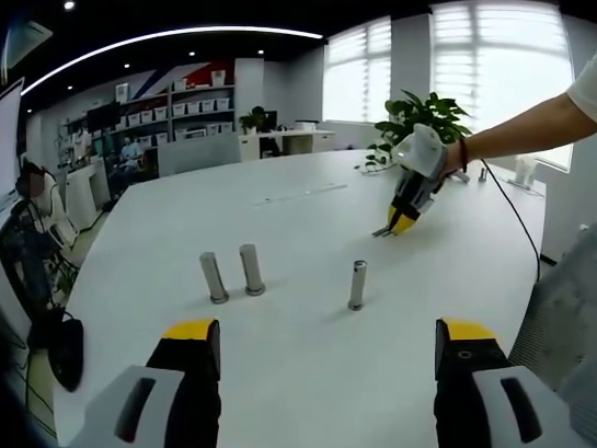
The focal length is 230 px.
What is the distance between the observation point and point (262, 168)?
3.148 feet

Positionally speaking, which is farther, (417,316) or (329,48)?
(329,48)

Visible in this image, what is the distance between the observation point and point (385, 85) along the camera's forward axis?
8.994 ft

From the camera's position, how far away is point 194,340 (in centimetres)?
8.5

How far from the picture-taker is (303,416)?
0.467 ft

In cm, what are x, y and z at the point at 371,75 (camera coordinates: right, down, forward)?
(106.0, -228.4, 289.0)

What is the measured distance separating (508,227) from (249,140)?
2932 millimetres

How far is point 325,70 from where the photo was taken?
3.778m

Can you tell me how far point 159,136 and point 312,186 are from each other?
4.858 meters

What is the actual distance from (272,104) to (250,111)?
0.598 metres

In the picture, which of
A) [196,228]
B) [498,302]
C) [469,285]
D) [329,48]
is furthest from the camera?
[329,48]

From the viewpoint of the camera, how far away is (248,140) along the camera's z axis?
286.0 cm

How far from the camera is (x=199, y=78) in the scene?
13.753ft

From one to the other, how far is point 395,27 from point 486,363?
3619mm

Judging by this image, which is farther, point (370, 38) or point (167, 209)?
point (370, 38)

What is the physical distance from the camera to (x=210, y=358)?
0.079 metres

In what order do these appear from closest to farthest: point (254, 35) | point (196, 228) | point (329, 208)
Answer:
point (196, 228) → point (329, 208) → point (254, 35)

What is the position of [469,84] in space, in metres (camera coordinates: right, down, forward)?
(1.784, -1.516, 1.649)

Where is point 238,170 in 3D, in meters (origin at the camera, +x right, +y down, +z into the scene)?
(-0.258, -0.225, 0.945)

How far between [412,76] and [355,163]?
89.07 inches

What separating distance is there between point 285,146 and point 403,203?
3.982 meters

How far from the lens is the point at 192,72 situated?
4.077 meters

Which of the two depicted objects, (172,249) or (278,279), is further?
(172,249)
